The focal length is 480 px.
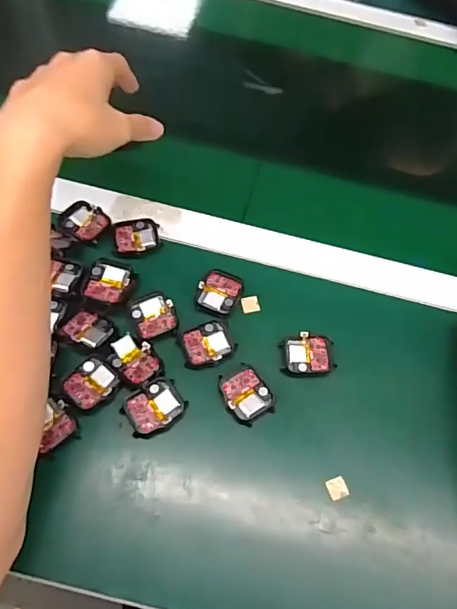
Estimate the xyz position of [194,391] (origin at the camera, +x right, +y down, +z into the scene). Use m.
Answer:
(-0.028, 0.073, 0.404)

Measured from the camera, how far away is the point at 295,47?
1.037m

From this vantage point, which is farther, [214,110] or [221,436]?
[214,110]

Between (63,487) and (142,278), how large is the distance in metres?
0.184

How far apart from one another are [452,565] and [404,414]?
11.7cm

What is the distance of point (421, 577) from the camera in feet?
1.147

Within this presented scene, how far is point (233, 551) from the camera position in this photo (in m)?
0.353

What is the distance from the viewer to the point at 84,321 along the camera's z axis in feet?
1.397

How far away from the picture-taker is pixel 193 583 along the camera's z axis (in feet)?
1.127

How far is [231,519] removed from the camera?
36.3 cm

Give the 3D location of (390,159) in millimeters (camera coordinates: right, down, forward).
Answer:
(412, -369, 1195)

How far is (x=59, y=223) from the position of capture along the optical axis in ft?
1.539

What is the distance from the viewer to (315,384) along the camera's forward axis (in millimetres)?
414

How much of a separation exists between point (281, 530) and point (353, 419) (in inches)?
4.21

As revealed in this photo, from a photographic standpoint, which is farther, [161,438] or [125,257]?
[125,257]

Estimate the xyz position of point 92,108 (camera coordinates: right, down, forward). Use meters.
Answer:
(-0.098, -0.142, 0.357)

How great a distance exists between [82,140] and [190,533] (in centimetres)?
29.8

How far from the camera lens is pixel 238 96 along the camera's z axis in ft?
3.643

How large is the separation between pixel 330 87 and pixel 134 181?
792mm

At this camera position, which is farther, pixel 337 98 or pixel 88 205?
pixel 337 98

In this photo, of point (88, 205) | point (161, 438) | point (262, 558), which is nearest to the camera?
point (262, 558)

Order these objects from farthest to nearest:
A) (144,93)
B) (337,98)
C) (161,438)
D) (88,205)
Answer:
(337,98) → (144,93) → (88,205) → (161,438)

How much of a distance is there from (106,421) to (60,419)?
0.035 m
